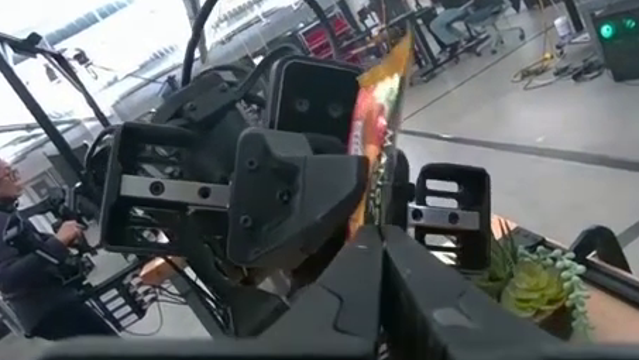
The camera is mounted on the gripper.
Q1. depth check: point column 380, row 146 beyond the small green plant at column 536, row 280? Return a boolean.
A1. False

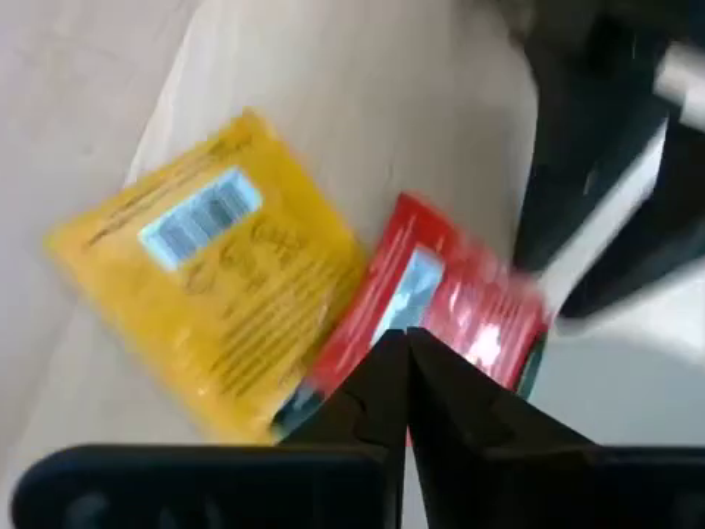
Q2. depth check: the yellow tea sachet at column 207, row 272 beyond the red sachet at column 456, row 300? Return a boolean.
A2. False

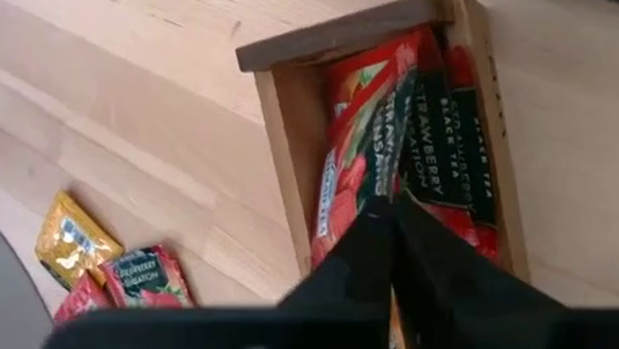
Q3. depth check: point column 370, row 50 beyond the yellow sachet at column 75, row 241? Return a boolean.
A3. False

